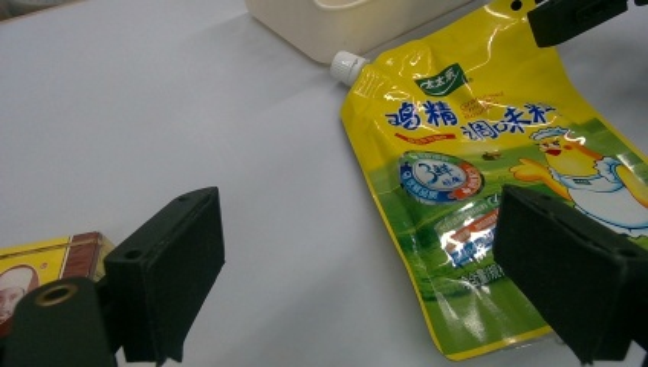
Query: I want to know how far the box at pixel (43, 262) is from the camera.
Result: Around 137 mm.
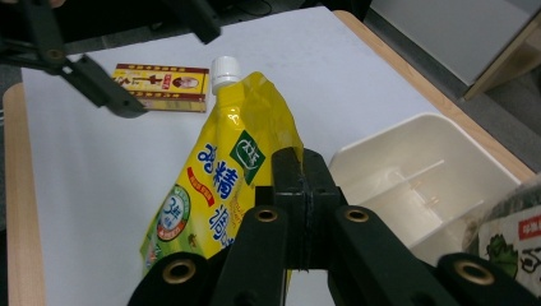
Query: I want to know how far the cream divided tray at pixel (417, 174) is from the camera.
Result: Around 252 mm.
